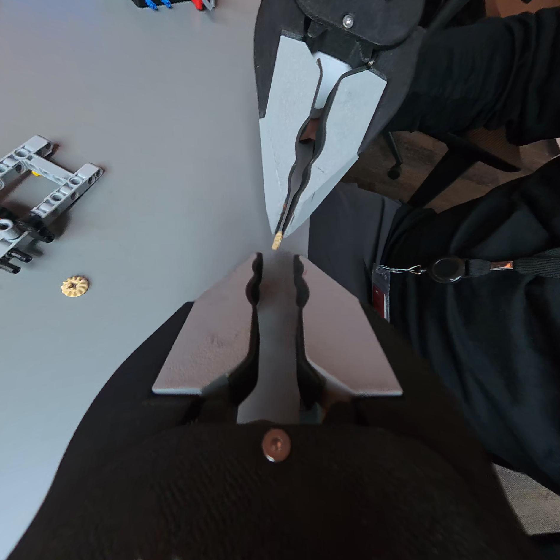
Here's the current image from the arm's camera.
point (219,335) depth (from camera)	3.2 inches.
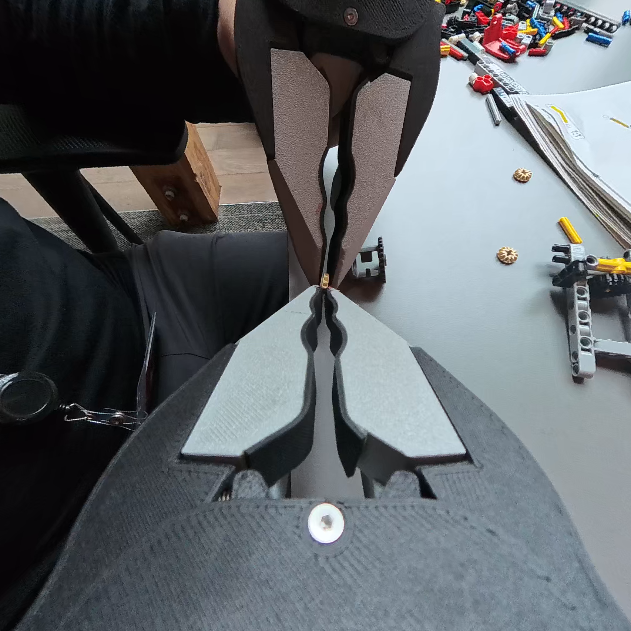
the open instruction booklet at (623,147) depth (from camera)	9.2 inches.
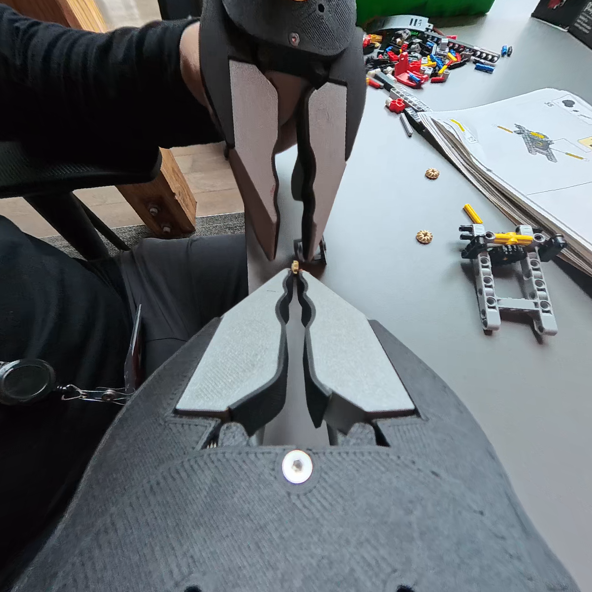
the open instruction booklet at (528,154) depth (from camera)	9.8 inches.
